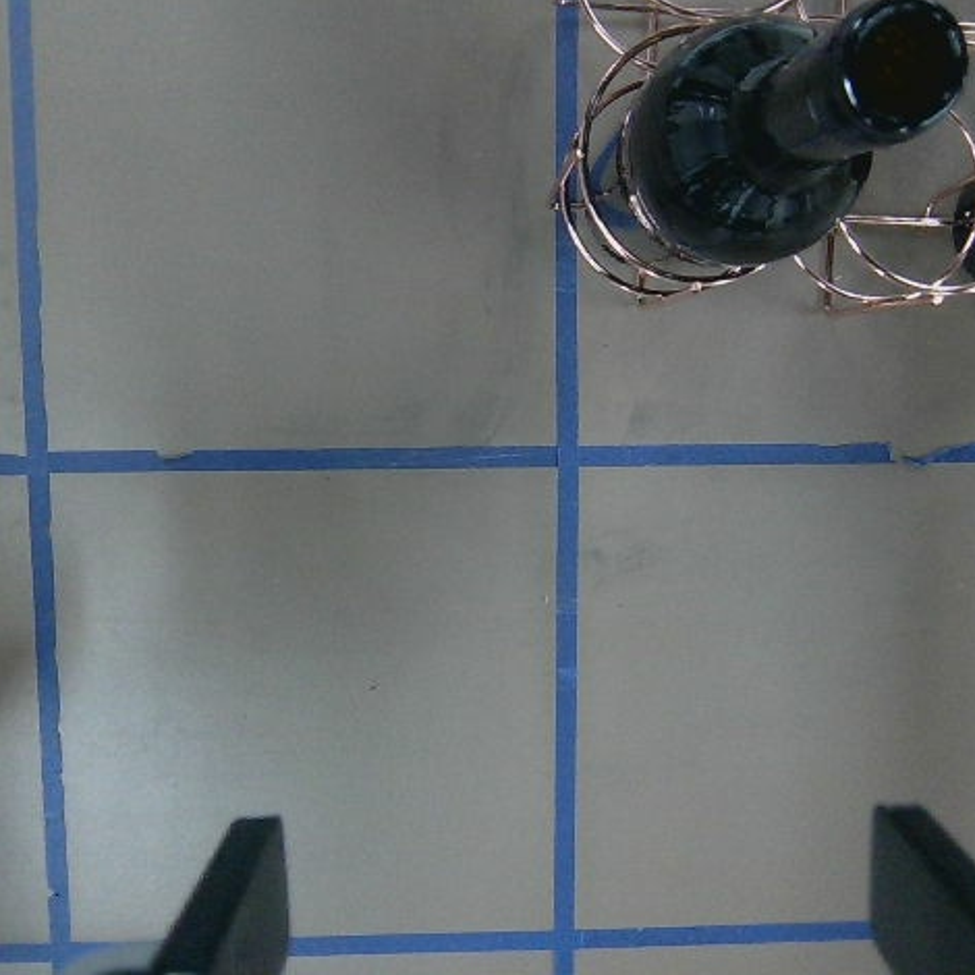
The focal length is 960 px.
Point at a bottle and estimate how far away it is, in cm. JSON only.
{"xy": [751, 129], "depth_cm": 24.1}
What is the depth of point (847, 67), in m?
0.187
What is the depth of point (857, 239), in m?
0.444
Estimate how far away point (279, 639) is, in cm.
45.3
